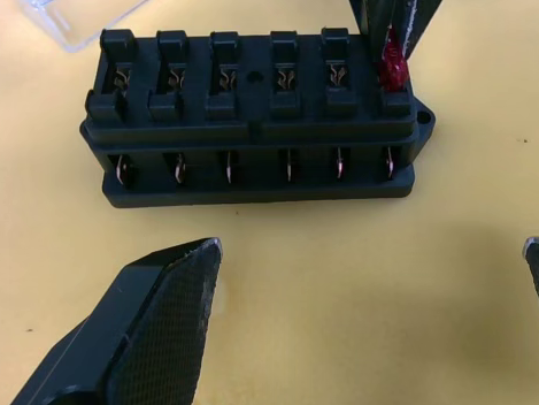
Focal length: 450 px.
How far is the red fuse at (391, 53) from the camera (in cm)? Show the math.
Physical size ~ 1.5 cm
Edge pixels: (389, 29), (395, 91)
Size in pixels = sqrt((395 - 389)**2 + (91 - 29)**2) = 62 px
Depth = focal length * physical size / size in pixels = 450 * 1.5 / 62 = 10.9 cm
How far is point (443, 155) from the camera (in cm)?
13.0
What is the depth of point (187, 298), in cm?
8.2
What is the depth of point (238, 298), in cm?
11.3
